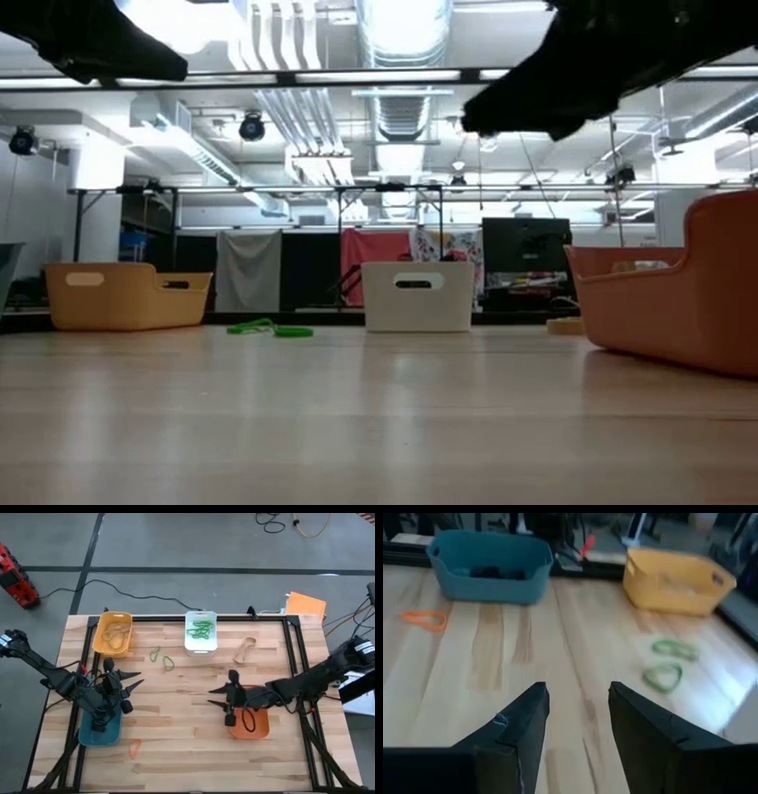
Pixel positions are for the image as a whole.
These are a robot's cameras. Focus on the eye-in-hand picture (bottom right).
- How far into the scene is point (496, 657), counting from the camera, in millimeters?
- 346 mm
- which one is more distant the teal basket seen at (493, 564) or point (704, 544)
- point (704, 544)
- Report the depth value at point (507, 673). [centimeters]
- 32.9 cm
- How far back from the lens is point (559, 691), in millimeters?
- 322 mm
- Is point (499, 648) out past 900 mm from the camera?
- nope
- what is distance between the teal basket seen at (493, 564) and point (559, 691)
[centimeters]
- 33.6 cm
